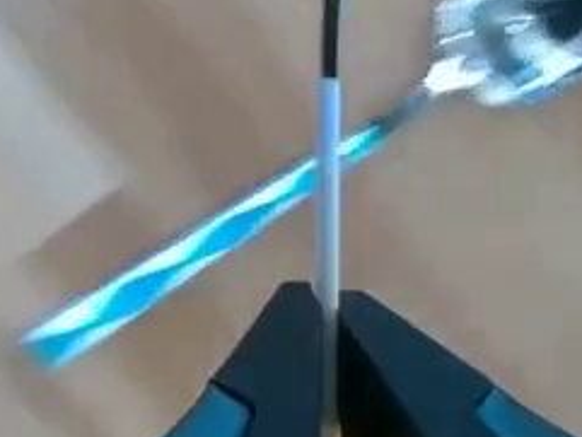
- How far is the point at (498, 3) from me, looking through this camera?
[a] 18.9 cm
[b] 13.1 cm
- a
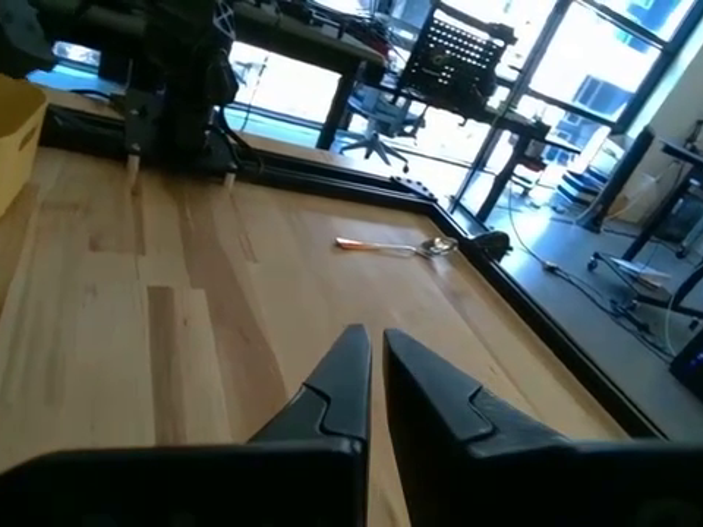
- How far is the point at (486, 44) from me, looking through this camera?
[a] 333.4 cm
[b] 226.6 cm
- b
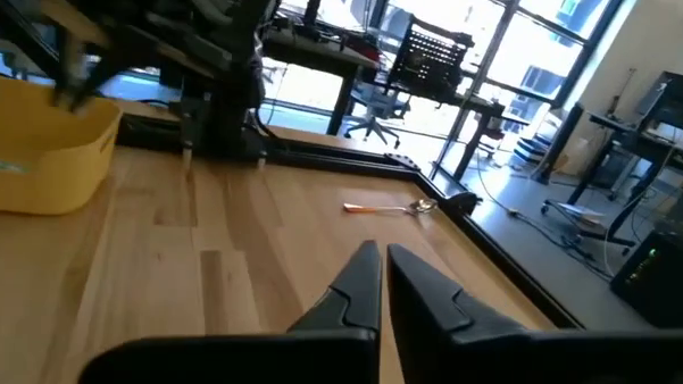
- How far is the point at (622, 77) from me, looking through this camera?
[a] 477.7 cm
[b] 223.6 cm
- a
